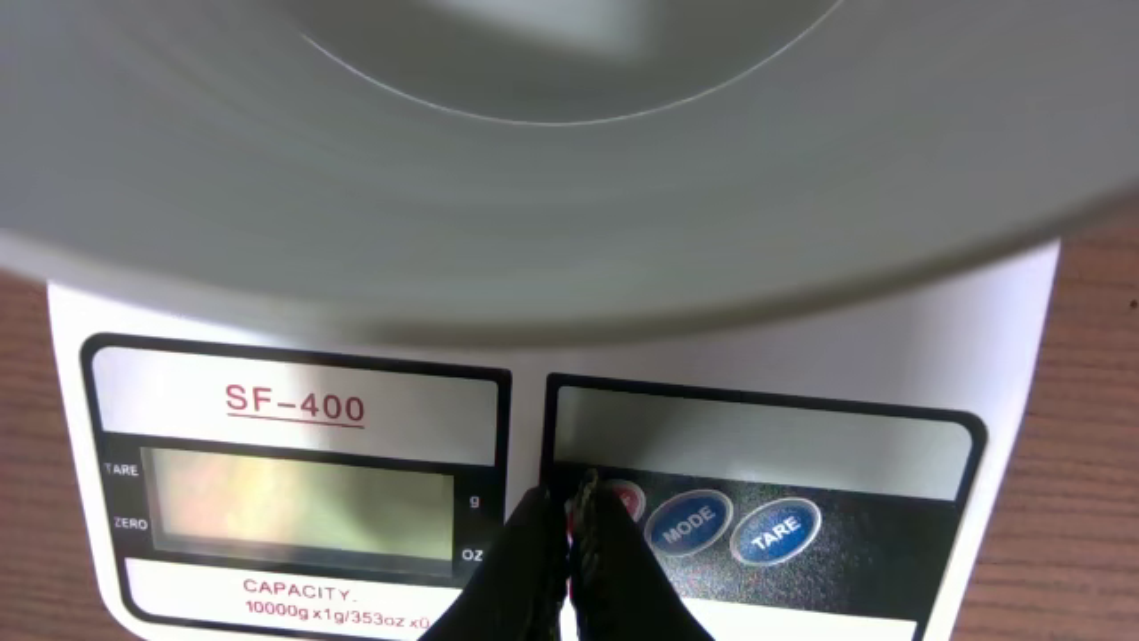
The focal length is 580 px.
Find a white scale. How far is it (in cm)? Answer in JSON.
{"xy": [306, 470], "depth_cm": 9.5}
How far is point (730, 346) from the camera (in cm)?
8.6
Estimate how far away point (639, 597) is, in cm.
6.1
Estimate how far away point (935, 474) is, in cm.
9.0
